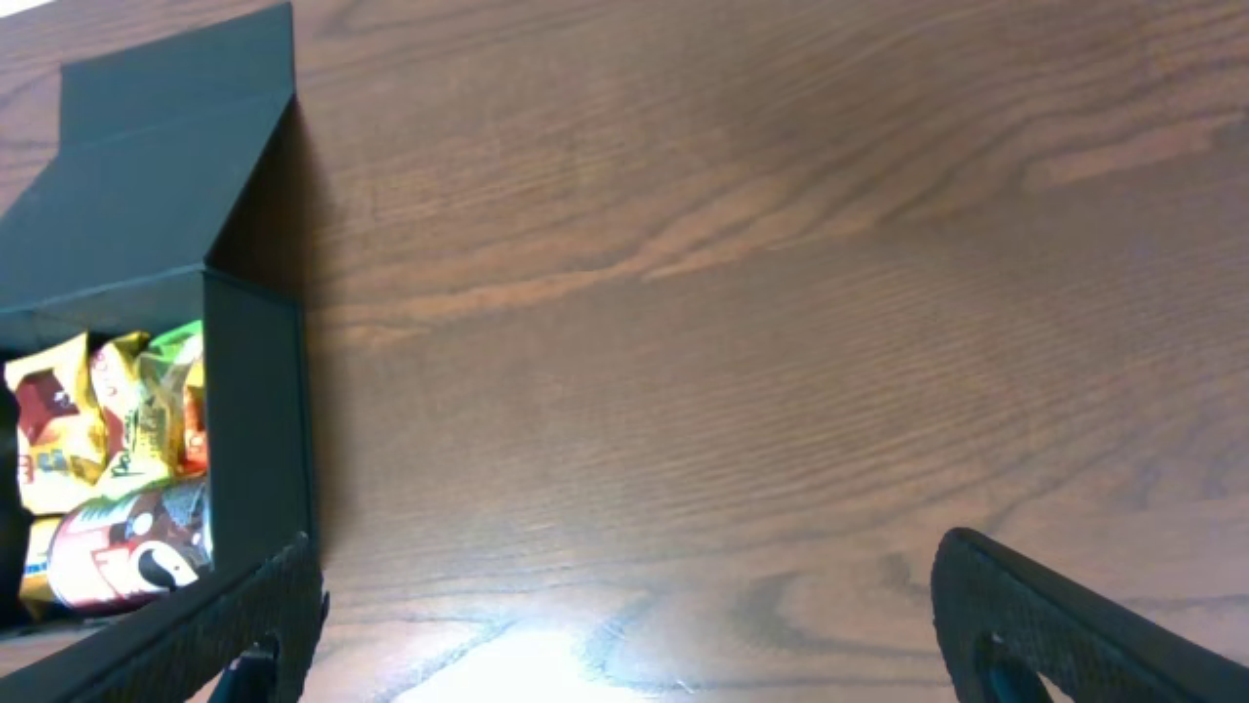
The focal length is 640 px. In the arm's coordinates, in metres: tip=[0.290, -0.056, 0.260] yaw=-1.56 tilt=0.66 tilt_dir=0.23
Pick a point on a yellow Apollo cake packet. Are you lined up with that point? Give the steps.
Yellow Apollo cake packet: pixel (63, 432)
Where the gripper would land if lowered vertically: (700, 512)
Gap right in the picture ≈ -0.387 m
Gap up in the picture ≈ 0.041 m
Picture right, in the arm's axes = (cos(yaw), sin(yaw)) = (cos(-1.56), sin(-1.56)) = (0.011, -1.000)
Picture up, in the arm's axes = (-sin(yaw), cos(yaw)) = (1.000, 0.011)
Move = gap right * picture right + gap up * picture up = -0.387 * (0.011, -1.000) + 0.041 * (1.000, 0.011) = (0.037, 0.387) m
Target = tip + move = (0.290, -0.056) + (0.037, 0.387) = (0.327, 0.331) m
Length of the move = sqrt(0.037^2 + 0.387^2) = 0.389 m
Lined up (within 0.02 m)? 0.389 >= 0.02, so no
